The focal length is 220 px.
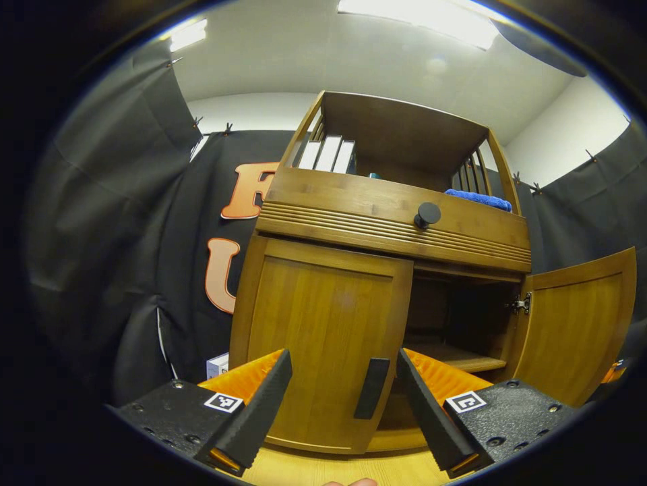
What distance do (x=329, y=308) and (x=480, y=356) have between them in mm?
392

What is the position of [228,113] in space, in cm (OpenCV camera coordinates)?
(-97.9, -142.5, 161.1)

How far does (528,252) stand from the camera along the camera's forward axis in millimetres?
289

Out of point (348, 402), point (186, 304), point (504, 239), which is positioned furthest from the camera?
point (186, 304)

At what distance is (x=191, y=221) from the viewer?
79.4cm

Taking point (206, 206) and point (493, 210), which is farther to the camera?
point (206, 206)

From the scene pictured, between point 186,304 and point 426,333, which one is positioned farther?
point 186,304

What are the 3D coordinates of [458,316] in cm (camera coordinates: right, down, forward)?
(39.5, 25.0, 51.3)

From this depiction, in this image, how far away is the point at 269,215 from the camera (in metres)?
0.342

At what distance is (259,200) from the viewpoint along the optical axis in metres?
0.792

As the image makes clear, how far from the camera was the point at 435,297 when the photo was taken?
23.94 inches

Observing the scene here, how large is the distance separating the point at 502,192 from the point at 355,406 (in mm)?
1106

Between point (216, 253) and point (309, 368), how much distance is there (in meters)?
0.649

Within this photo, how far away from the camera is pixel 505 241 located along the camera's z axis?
0.995 feet

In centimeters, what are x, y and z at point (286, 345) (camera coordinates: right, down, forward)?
(-5.9, 17.4, 28.7)

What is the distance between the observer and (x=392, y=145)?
0.697 m

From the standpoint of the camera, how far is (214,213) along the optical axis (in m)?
0.804

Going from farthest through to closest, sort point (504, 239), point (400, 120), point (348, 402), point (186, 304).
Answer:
point (186, 304) → point (400, 120) → point (504, 239) → point (348, 402)

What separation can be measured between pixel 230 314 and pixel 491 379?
84.7cm

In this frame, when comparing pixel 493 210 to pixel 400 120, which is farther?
pixel 400 120

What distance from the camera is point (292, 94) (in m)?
1.597

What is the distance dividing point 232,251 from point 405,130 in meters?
0.788
